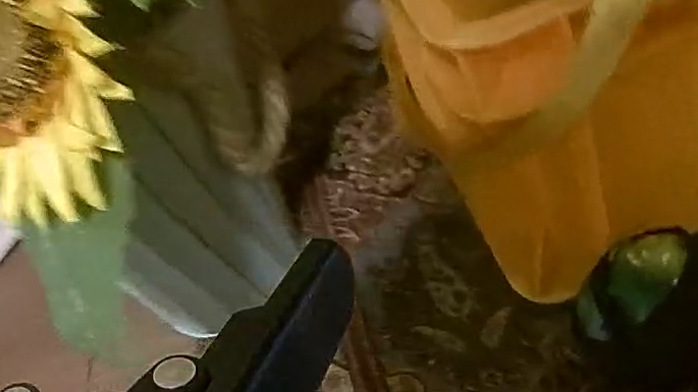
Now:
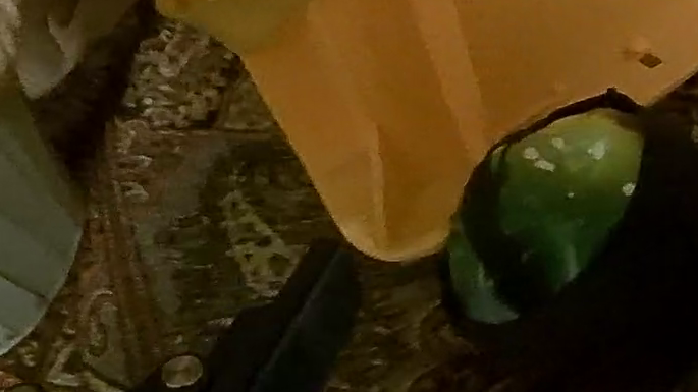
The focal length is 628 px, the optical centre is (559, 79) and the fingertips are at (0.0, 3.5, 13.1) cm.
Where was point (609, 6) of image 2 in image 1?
[691, 164]
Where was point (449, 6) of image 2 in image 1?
[595, 170]
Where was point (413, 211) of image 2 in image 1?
[557, 277]
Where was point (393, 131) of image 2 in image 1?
[552, 232]
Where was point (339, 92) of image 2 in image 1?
[525, 205]
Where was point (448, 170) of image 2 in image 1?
[582, 256]
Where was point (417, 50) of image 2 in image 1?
[573, 191]
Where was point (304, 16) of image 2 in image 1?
[510, 168]
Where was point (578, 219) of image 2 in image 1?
[647, 293]
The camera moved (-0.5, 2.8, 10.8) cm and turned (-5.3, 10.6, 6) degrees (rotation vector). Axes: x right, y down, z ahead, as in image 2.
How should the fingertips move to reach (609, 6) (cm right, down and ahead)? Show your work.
In image 1: (691, 164)
Lens distortion: small
Without the rotation = (691, 164) rotated by (5.3, -10.6, -6) degrees = (577, 96)
Shift in y = 96 − 6 = 90 px
Pixels from centre = 96 − 79 = 17 px
Depth = (focal length × move down − pixels from centre × move ahead) ÷ shift = (628 × 2.8 − 17 × 10.8) ÷ 90 = (1758.4 − 183.6) ÷ 90 = 1574.8 ÷ 90 = 17.5 cm
Right of the camera = (x − centre x) × depth ÷ focal length = (609 − 559) × 17.5 ÷ 628 = 1.4 cm
Down from the camera = (y − centre y) × depth ÷ focal length = (6 − 79) × 17.5 ÷ 628 = -2.0 cm
Offset = (right, down, depth) − fingertips = (1.4, -2.0, 17.5) − (0.0, 3.5, 13.1) = (1.4, -5.5, 4.4) cm
Is that point where the fingertips would close? no
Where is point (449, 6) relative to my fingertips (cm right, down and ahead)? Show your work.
In image 1: (595, 170)
Lens distortion: small
Without the rotation = (595, 170) rotated by (5.3, -10.6, -6) degrees = (485, 113)
Shift in y = 113 − 6 = 107 px
Pixels from centre = 113 − 79 = 34 px
Depth = (focal length × move down − pixels from centre × move ahead) ÷ shift = (628 × 2.8 − 34 × 10.8) ÷ 107 = (1758.4 − 367.2) ÷ 107 = 1391.2 ÷ 107 = 13.0 cm
Right of the camera = (x − centre x) × depth ÷ focal length = (449 − 559) × 13.0 ÷ 628 = -2.3 cm
Down from the camera = (y − centre y) × depth ÷ focal length = (6 − 79) × 13.0 ÷ 628 = -1.5 cm
Offset = (right, down, depth) − fingertips = (-2.3, -1.5, 13.0) − (0.0, 3.5, 13.1) = (-2.3, -5.0, -0.1) cm
Is that point where the fingertips would close? no
